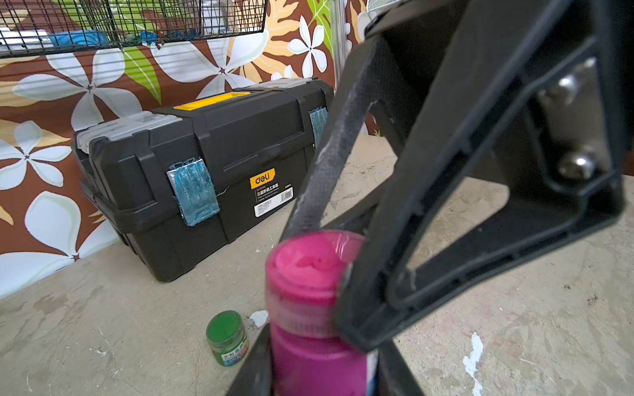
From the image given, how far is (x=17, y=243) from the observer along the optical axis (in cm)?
43.7

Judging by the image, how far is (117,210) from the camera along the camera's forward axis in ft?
1.057

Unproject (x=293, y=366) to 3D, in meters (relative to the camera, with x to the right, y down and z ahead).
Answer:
(-0.006, 0.039, 0.071)

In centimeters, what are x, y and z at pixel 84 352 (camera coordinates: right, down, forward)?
(-24.9, 15.5, 31.3)

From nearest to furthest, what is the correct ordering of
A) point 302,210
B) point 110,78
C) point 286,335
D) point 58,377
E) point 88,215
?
point 286,335, point 302,210, point 58,377, point 110,78, point 88,215

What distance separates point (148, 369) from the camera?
28.6 centimetres

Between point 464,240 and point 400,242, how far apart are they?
0.026 meters

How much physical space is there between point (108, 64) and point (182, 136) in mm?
247

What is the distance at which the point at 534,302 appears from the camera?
28.4 centimetres

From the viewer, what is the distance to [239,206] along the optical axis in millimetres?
426

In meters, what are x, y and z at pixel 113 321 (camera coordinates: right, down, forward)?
(-0.240, 0.136, 0.343)

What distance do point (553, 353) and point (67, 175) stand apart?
0.667m

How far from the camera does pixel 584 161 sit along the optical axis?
0.059 metres

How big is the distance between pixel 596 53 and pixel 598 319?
1.103ft

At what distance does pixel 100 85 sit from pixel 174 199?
0.905ft

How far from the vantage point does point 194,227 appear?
1.245ft

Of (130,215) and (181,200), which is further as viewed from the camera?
(181,200)

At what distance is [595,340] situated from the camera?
245mm

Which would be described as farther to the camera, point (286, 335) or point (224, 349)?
point (224, 349)

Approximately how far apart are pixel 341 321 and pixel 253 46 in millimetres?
679

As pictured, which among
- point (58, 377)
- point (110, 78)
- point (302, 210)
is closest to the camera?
point (302, 210)

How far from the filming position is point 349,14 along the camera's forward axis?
745 mm

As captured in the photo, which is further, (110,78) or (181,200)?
(110,78)
